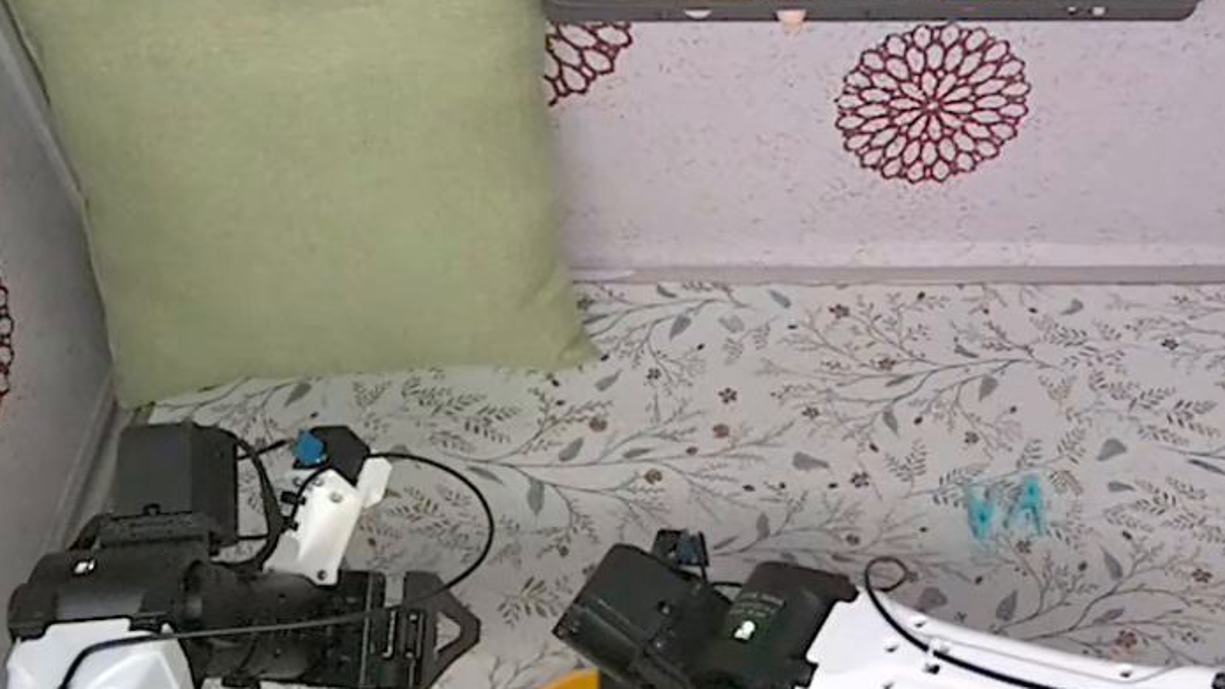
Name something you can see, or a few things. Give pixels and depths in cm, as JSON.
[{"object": "green cushion", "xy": [314, 147], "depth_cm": 99.0}]
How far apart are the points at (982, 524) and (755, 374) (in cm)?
24.6
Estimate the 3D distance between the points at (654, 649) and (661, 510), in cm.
42.8
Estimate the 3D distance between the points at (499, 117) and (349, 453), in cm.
34.8
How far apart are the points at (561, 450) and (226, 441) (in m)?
0.448
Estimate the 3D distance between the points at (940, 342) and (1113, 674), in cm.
69.7
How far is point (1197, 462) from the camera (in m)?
1.110
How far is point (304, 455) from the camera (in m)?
0.756
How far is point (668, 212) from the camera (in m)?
1.246
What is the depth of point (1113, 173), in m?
1.211
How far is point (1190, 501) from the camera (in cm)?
108.6
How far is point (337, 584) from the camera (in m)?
0.733
